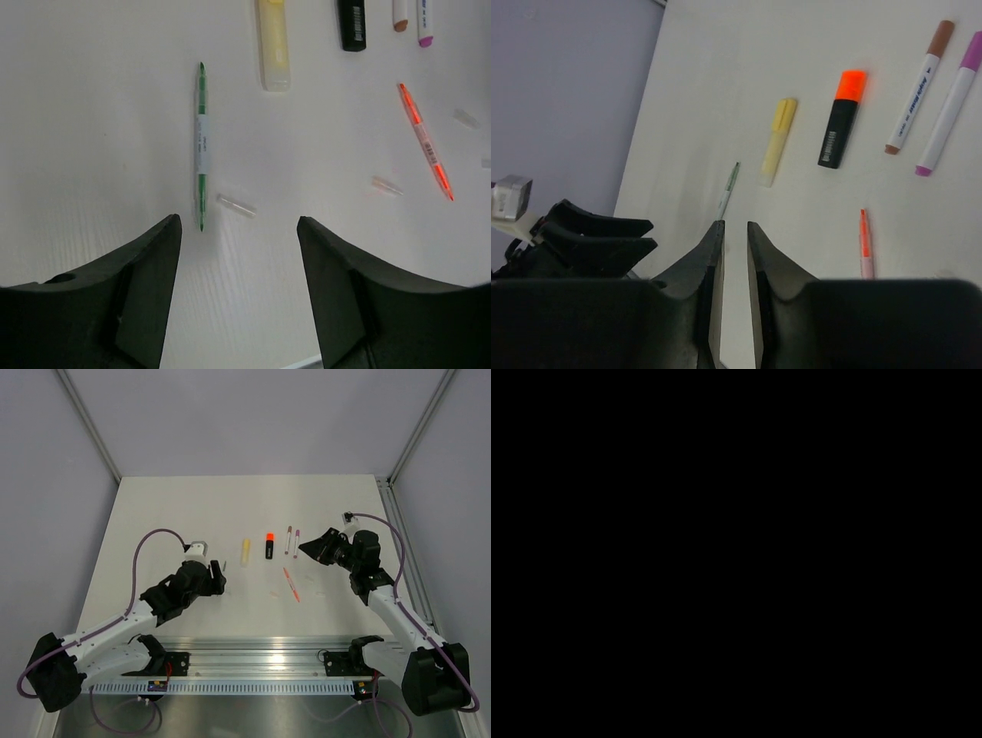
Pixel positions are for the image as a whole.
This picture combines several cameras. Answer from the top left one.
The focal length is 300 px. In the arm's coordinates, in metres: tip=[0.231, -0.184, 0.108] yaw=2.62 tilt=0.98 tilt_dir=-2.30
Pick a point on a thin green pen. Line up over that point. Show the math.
Thin green pen: pixel (201, 146)
Going straight down, the gripper lands at: (207, 220)
Error right in the image ~ -0.007 m
Error up in the image ~ 0.059 m
Image right, in the arm's axes = (cos(yaw), sin(yaw)) = (cos(2.62), sin(2.62)) = (-0.867, 0.498)
Image up, in the arm's axes = (-sin(yaw), cos(yaw)) = (-0.498, -0.867)
Move = error right * image right + error up * image up = -0.007 * (-0.867, 0.498) + 0.059 * (-0.498, -0.867) = (-0.023, -0.055) m
Target = tip + move = (0.231, -0.184) + (-0.023, -0.055) = (0.208, -0.239) m
Distance to move = sqrt((-0.023)**2 + (-0.055)**2) = 0.060 m
Already lined up (within 0.02 m)? 0.060 >= 0.02, so no
